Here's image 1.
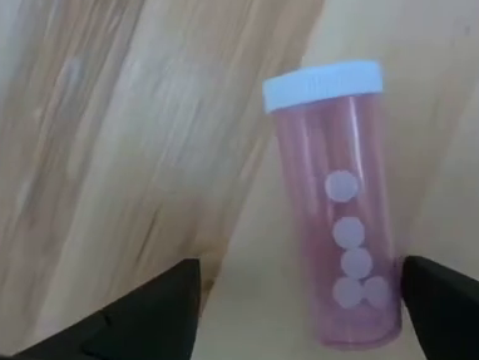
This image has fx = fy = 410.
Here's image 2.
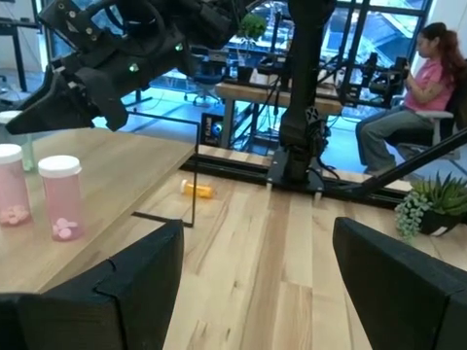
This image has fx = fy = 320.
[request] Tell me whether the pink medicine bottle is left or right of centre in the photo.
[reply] left
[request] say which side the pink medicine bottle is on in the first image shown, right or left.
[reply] right
